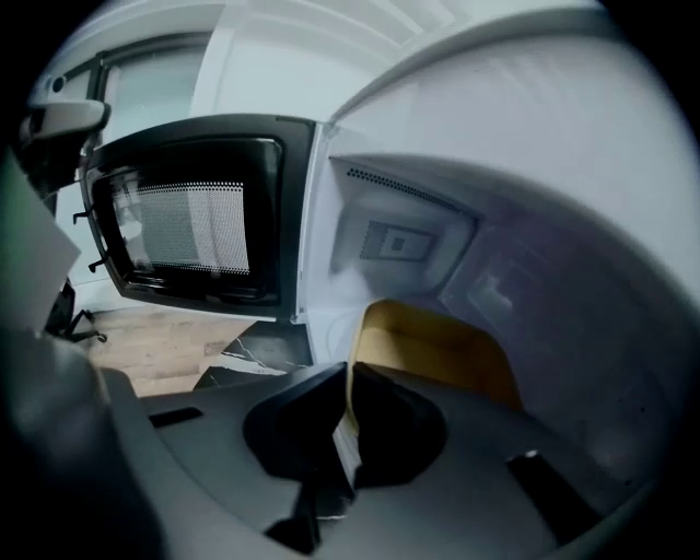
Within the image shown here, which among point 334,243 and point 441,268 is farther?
point 441,268

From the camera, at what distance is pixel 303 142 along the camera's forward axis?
0.366ft

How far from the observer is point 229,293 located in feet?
0.661

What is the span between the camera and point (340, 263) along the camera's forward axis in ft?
0.644

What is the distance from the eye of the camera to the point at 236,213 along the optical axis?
0.151 metres

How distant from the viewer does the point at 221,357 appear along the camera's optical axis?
178 mm

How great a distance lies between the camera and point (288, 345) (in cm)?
22.0

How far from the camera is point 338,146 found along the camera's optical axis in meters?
0.109

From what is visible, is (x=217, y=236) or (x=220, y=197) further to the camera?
(x=217, y=236)

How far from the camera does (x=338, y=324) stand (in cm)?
21.3

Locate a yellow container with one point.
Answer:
[438,350]

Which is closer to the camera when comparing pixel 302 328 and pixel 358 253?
pixel 358 253

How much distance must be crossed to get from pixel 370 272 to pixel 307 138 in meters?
0.175

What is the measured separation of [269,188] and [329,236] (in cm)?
7.5

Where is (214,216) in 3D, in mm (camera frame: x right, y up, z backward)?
(-151, 71, -146)

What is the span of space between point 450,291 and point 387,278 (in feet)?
0.446

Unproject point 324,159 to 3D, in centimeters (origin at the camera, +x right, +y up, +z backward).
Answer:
(-2.2, 10.0, -11.7)

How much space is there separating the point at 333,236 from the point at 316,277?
0.055m
